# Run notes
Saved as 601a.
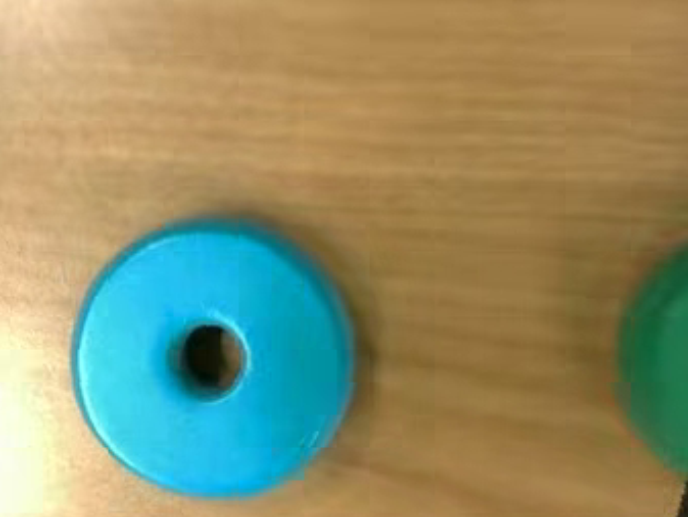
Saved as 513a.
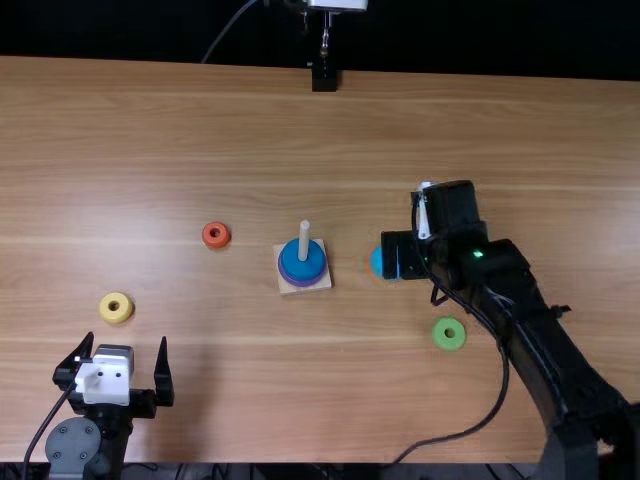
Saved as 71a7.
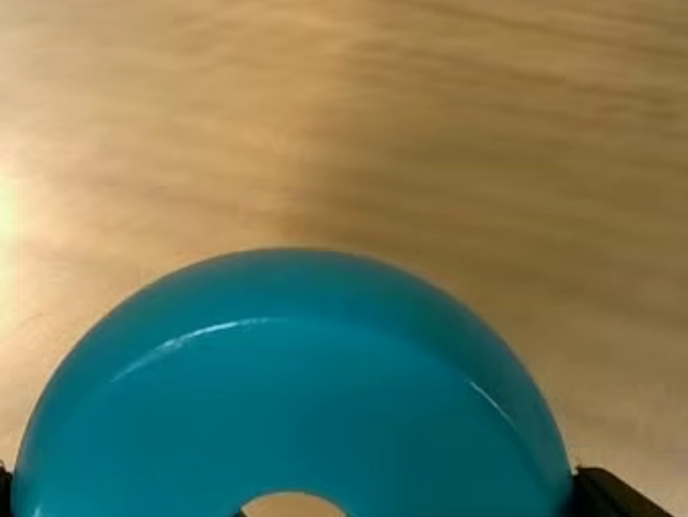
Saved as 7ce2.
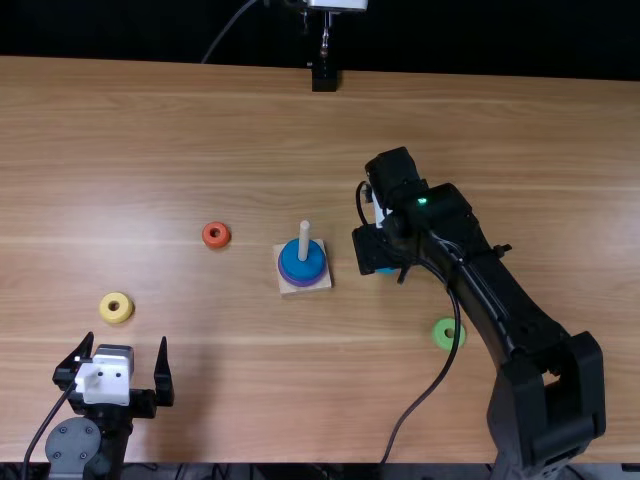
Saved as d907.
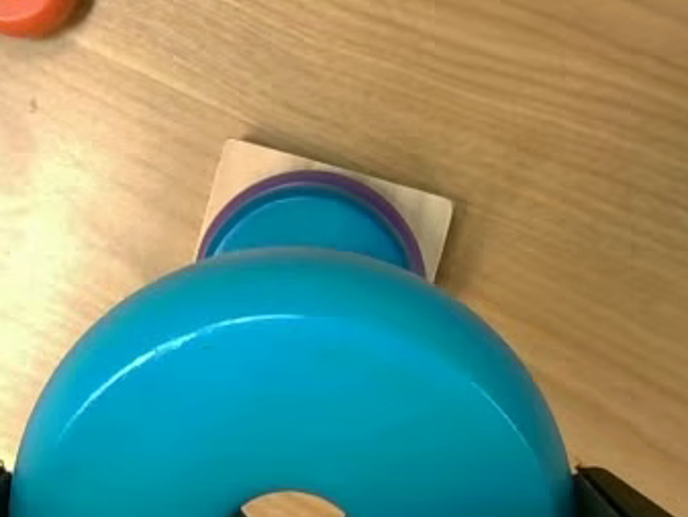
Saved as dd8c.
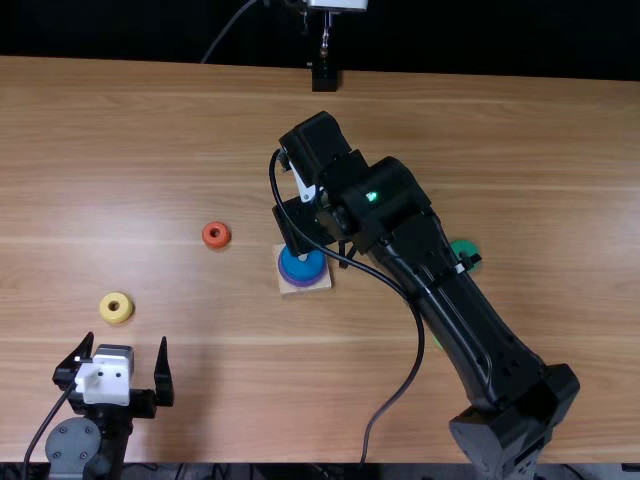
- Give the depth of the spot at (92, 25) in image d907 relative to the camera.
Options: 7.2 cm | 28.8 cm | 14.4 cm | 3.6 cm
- 28.8 cm
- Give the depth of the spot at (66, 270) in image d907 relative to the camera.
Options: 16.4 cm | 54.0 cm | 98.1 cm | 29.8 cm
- 29.8 cm
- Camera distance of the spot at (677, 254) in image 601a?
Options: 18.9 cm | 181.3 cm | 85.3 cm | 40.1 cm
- 18.9 cm
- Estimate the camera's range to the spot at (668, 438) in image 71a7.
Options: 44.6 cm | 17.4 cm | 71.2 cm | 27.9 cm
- 17.4 cm
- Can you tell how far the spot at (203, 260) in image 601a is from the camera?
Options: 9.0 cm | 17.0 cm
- 17.0 cm
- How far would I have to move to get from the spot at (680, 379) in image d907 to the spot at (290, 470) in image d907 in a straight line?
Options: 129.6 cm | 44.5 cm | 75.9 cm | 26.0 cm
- 26.0 cm
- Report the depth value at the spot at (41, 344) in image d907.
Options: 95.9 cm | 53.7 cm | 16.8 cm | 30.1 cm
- 30.1 cm
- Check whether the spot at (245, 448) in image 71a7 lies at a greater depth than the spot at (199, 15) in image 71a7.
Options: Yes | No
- No
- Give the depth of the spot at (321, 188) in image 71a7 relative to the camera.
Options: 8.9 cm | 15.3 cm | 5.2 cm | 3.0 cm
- 15.3 cm
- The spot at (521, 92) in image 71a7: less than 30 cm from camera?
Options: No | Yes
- Yes
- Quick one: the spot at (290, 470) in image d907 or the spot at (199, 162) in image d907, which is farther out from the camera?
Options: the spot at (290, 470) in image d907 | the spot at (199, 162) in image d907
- the spot at (199, 162) in image d907
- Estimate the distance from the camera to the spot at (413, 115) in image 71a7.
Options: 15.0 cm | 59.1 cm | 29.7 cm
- 15.0 cm
